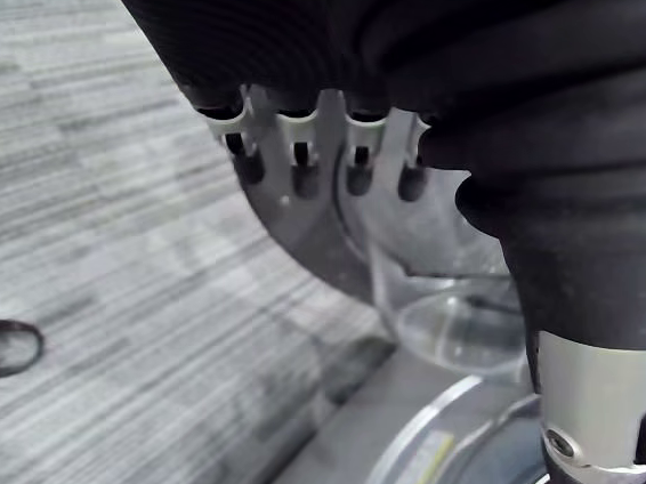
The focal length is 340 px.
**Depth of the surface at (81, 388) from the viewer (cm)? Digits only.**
42.4

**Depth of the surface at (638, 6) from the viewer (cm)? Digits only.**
3.7

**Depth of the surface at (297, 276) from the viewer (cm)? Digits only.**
59.7

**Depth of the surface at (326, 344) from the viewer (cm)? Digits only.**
58.5

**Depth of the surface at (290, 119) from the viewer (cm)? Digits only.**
13.3

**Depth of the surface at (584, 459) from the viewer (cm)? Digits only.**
8.4

